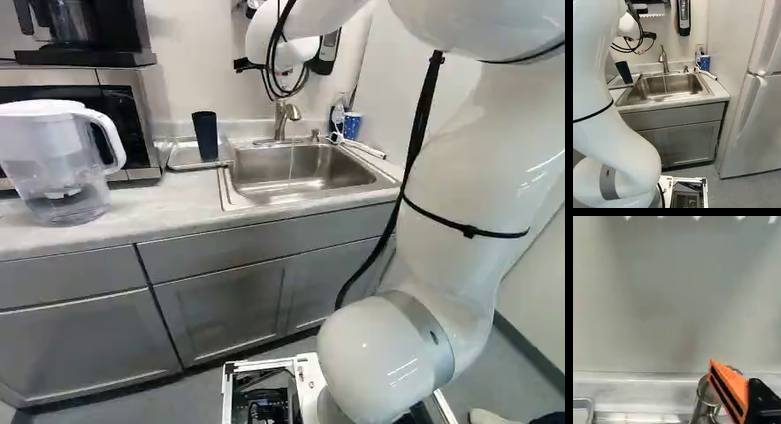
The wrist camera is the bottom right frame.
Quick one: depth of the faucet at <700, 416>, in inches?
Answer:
13.9 inches
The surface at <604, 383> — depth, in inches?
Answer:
16.3 inches
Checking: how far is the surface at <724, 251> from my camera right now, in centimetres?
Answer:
31.5 centimetres
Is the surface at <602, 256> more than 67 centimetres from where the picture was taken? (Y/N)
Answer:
N
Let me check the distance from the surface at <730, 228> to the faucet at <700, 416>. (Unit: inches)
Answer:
13.0 inches
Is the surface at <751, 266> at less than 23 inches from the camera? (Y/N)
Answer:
Y
